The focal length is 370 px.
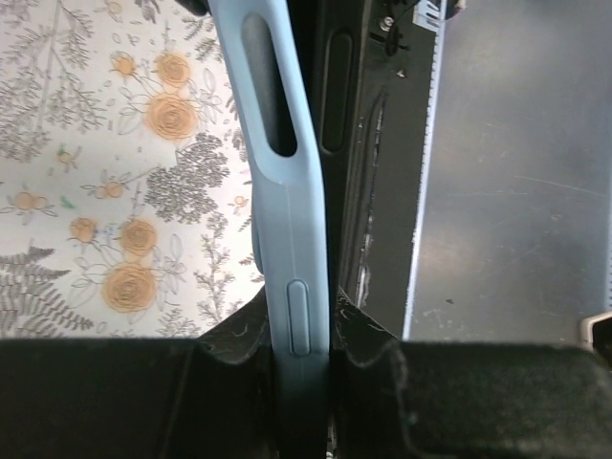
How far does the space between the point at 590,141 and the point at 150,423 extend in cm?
66.5

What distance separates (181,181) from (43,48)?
0.141 meters

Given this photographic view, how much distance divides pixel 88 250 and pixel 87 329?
0.201ft

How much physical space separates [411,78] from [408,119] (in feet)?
0.153

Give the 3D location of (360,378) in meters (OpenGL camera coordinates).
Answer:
(0.006, -0.017, -0.044)

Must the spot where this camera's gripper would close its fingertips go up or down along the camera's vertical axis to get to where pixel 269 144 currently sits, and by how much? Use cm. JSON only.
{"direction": "up", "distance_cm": 3.4}

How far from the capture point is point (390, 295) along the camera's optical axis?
0.386m

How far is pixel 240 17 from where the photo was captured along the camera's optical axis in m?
0.058

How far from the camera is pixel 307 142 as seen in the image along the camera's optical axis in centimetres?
6.4

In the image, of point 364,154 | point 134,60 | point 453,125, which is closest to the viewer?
point 134,60

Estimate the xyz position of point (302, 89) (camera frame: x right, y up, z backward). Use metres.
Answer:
(-0.001, 0.024, -0.063)

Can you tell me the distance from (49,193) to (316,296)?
29.0 centimetres

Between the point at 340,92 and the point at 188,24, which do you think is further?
the point at 188,24

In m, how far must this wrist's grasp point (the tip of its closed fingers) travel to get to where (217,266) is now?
0.191

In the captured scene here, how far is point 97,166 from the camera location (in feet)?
0.963

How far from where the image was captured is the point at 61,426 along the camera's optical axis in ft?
0.097

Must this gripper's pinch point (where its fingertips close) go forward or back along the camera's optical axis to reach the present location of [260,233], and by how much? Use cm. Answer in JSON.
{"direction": "back", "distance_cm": 8.2}

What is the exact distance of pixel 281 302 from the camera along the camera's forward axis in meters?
0.073

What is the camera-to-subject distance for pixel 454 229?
42.3 cm

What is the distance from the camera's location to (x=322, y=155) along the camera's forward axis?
70 millimetres

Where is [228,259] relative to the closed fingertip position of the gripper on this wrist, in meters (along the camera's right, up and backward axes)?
(-0.068, -0.004, -0.179)

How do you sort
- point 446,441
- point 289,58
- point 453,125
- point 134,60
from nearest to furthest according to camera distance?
point 446,441, point 289,58, point 134,60, point 453,125

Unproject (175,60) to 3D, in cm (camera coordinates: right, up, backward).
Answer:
(-11.4, 14.9, -32.1)

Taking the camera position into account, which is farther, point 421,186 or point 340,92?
point 421,186

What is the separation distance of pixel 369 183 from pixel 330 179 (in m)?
0.321

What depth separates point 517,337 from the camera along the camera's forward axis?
45.2 cm
